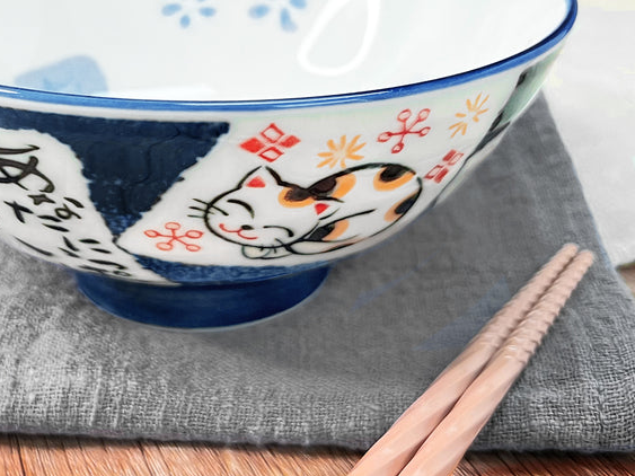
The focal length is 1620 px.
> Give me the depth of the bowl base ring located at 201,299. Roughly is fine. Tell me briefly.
Depth: 349 mm.
